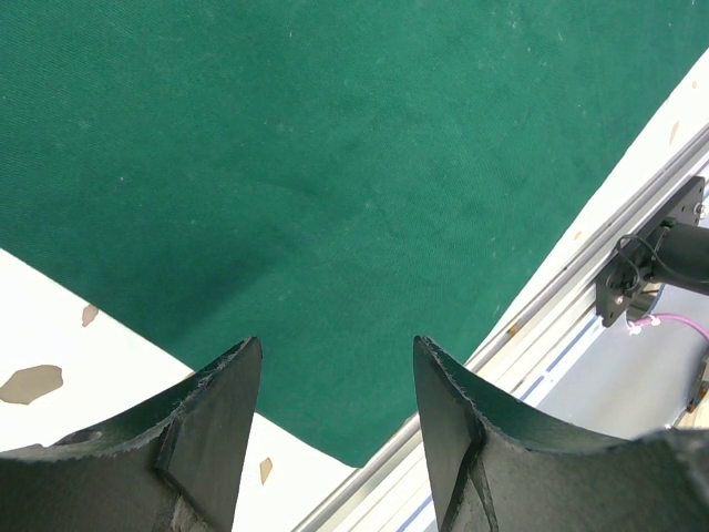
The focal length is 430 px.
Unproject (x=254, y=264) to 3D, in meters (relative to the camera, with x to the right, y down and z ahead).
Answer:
(-0.046, -0.002, 0.187)

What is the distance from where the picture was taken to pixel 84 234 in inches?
5.71

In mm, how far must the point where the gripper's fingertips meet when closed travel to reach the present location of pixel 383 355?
112

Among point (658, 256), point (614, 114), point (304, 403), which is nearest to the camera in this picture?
point (304, 403)

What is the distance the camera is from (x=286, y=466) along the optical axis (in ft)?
0.786

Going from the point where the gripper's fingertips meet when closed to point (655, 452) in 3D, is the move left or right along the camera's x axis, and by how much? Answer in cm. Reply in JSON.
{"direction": "right", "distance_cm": 3.3}

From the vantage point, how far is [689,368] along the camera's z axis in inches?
28.93

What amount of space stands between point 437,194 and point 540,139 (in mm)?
96

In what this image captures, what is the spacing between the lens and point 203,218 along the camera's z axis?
167 mm

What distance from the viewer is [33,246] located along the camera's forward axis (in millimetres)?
138

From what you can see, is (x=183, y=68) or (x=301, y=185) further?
(x=301, y=185)

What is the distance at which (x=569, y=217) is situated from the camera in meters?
0.337

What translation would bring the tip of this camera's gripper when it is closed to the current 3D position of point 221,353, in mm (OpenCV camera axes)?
(-54, 12, 42)

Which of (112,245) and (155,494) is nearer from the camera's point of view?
(155,494)

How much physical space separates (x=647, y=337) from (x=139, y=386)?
1.931ft

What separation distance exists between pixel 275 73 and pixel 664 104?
0.376 metres

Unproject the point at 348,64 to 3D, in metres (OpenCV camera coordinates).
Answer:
(-0.006, -0.087, 0.183)

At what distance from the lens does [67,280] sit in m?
0.147

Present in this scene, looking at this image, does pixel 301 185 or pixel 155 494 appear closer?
pixel 155 494

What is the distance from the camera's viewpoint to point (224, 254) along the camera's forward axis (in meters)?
0.177

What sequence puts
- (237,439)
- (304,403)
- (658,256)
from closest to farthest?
(237,439) → (304,403) → (658,256)

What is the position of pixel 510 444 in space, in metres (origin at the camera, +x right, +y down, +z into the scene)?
(0.021, 0.025, 0.060)

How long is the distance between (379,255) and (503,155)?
10.6 centimetres

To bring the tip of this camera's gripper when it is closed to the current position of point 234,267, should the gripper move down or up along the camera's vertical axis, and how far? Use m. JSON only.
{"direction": "up", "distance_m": 0.025}

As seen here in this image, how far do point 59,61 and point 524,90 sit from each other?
0.232 metres

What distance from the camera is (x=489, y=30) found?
0.738ft

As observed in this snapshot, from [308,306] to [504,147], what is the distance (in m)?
0.154
